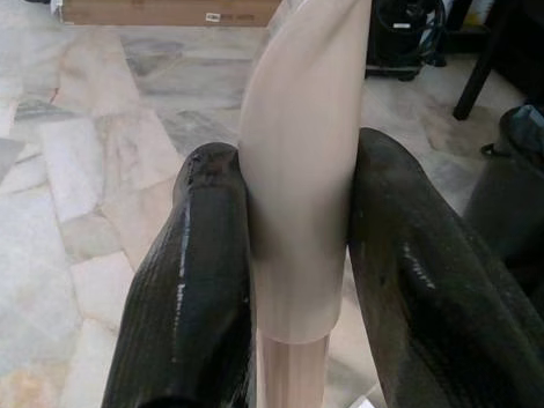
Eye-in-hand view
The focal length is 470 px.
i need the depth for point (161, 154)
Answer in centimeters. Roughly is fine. 115 centimeters
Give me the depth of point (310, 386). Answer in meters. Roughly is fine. 0.13 meters
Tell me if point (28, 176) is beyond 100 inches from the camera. no
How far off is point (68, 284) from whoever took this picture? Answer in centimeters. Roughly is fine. 86 centimeters
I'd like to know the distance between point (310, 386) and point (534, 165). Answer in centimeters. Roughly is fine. 92 centimeters
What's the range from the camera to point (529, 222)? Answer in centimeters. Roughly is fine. 95 centimeters
